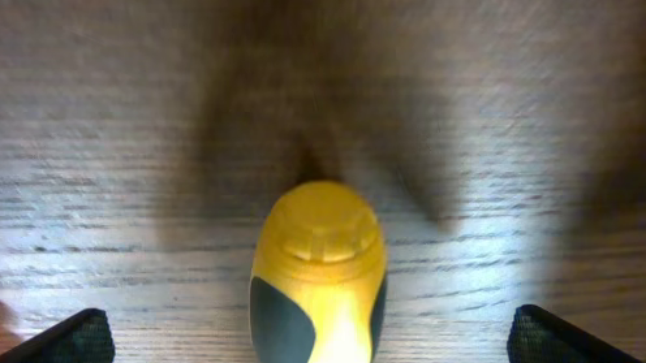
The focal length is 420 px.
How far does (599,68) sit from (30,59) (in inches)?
4.60

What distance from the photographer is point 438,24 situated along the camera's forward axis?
0.083 meters

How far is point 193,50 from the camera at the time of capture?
3.28 inches

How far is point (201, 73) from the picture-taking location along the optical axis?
3.37 inches

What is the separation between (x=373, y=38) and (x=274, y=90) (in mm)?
23

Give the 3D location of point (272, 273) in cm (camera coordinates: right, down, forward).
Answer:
(-0.9, 1.7, 7.9)

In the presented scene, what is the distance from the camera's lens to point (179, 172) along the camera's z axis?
96mm

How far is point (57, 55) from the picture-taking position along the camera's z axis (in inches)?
3.25

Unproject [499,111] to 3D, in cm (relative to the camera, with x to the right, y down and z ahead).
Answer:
(3.8, -1.5, 9.2)

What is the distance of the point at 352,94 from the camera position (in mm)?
89

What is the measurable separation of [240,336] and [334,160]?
63 mm

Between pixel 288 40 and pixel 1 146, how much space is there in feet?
0.223

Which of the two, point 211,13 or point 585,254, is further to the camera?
point 585,254

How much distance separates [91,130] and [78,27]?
0.85 inches

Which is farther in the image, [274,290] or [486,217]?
[486,217]

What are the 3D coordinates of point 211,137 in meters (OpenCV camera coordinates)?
(-0.025, -0.010, 0.092)

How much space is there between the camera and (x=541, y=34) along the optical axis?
85 millimetres

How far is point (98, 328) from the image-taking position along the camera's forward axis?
8.8 cm

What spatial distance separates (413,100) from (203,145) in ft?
0.153

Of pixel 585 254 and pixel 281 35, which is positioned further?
pixel 585 254

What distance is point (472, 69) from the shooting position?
0.289ft
